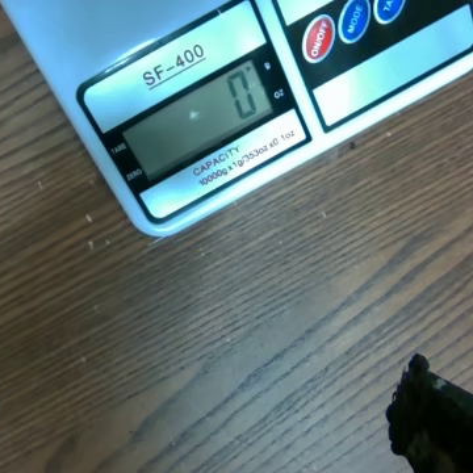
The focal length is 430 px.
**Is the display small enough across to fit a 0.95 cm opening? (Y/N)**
N

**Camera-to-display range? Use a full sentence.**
From where the picture was taken, the display is about 15.1 cm away.

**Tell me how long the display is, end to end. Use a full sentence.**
Based on the photo, the length of the display is estimated at 5.1 cm.

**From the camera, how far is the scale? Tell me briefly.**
The scale is at a depth of 14.8 cm.

